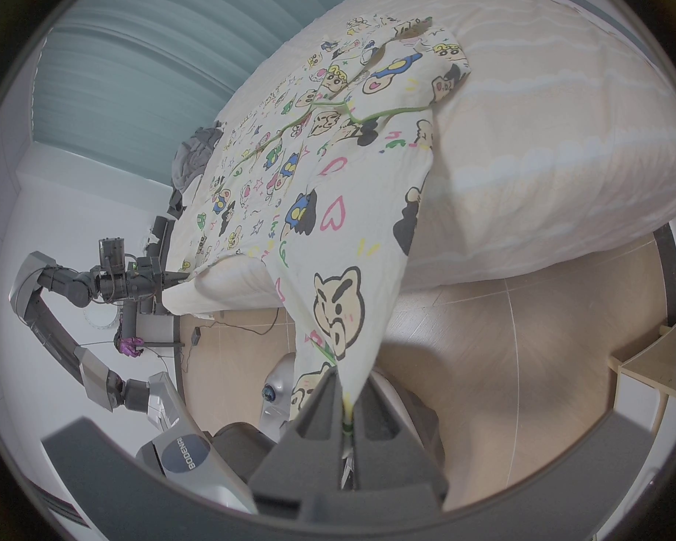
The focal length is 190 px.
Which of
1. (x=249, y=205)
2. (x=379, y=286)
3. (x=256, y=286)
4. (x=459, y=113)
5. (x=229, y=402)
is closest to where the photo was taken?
(x=379, y=286)

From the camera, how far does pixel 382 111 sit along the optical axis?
0.330 feet

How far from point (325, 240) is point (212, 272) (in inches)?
13.68

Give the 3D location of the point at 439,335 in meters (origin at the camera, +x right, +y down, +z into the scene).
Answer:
(0.271, 0.175, 0.459)

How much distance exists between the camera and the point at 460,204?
121mm

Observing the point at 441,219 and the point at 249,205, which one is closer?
the point at 441,219

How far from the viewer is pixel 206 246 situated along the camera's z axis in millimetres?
361

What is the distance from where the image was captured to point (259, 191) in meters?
0.229

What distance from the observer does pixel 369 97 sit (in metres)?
0.108

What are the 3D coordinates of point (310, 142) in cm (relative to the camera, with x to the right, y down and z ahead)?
(-2.9, -13.1, 17.2)

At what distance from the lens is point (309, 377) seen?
10.2 cm

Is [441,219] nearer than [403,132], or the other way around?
[403,132]

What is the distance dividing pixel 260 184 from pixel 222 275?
183mm

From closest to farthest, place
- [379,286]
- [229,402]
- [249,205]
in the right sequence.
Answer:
1. [379,286]
2. [249,205]
3. [229,402]

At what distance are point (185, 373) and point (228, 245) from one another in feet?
8.446

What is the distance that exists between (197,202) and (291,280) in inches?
28.16

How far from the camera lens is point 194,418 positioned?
1545 mm

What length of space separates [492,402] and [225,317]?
143.9 cm

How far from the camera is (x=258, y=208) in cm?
21.9

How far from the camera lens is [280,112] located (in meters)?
0.275

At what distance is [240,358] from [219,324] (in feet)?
1.269

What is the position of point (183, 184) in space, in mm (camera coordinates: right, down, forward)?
(-647, -356, 620)

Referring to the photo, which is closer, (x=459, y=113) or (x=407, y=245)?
(x=407, y=245)
